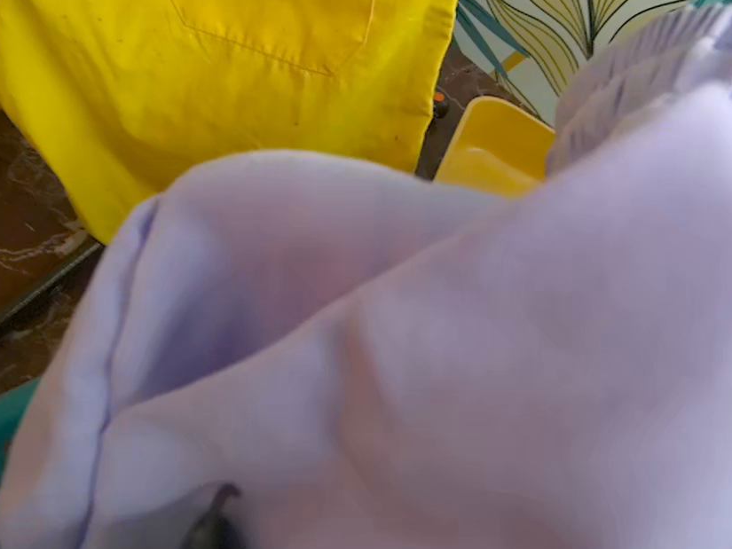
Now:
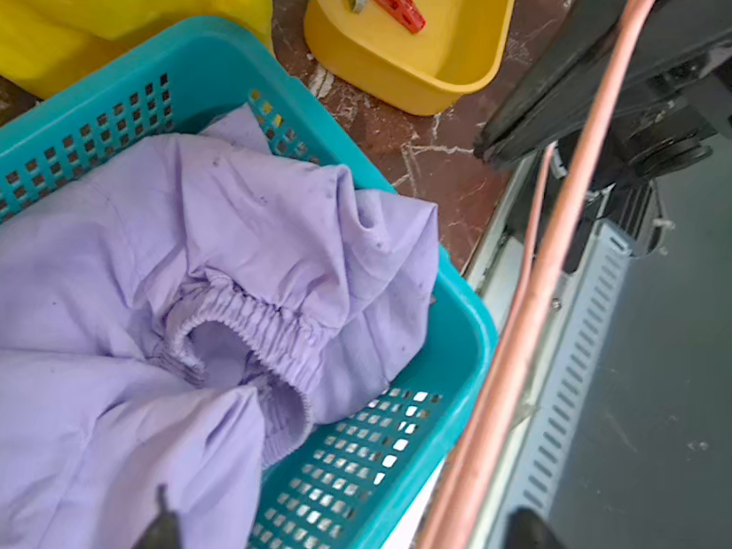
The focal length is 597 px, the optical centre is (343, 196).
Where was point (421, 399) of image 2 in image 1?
out of view
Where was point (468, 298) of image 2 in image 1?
hidden
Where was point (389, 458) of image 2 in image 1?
out of view
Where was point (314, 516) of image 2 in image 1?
out of view
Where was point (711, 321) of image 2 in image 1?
out of view
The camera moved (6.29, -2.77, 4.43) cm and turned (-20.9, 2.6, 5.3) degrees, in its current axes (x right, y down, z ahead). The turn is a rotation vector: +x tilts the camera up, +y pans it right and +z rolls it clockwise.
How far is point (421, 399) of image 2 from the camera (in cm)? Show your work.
Same point in image 1: out of view, so can't triangulate
Depth ≈ 34.7 cm
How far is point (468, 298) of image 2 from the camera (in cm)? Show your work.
Same point in image 1: hidden, so can't triangulate
Depth ≈ 34.8 cm
